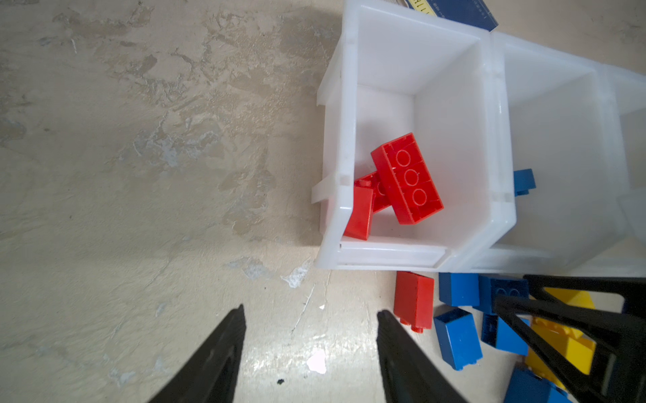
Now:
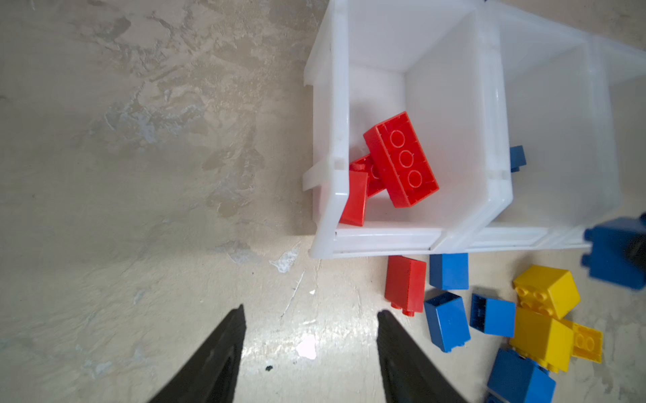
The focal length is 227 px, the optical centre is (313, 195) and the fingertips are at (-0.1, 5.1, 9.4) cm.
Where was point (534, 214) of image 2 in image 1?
[542, 235]
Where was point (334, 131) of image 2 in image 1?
[341, 150]
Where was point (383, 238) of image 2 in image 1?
[388, 253]
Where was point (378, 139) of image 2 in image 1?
[384, 158]
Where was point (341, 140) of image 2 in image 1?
[348, 159]
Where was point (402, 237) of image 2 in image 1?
[407, 253]
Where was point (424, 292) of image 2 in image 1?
[432, 308]
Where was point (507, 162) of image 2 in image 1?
[511, 185]
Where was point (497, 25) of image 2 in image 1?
[502, 54]
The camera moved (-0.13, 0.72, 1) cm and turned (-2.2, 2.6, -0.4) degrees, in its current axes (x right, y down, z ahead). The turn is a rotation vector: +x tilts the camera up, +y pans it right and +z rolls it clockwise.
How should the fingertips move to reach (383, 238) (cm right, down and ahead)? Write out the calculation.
In image 1: (388, 253)
Lens distortion: small
Without the rotation = (388, 253) rotated by (2.2, -2.6, 0.4) degrees = (376, 244)
Shift in x = 376 - 383 = -7 px, too small to triangulate
Depth by eye ≈ 16.9 cm
Right of the camera ≈ 5.2 cm
Down from the camera ≈ 3.0 cm
Offset = (right, down, depth) - fingertips = (5.2, 3.0, 16.9) - (-0.1, 5.1, 9.4) = (5.3, -2.1, 7.5) cm
Would the fingertips close on that exact spot? no
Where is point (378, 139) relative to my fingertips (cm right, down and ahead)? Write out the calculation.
In image 1: (384, 158)
Lens distortion: small, but non-square pixels can throw off triangulation
Depth by eye ≈ 17.4 cm
Right of the camera ≈ 5.0 cm
Down from the camera ≈ -4.1 cm
Offset = (right, down, depth) - fingertips = (5.0, -4.1, 17.4) - (-0.1, 5.1, 9.4) = (5.1, -9.2, 8.0) cm
Would the fingertips close on that exact spot? no
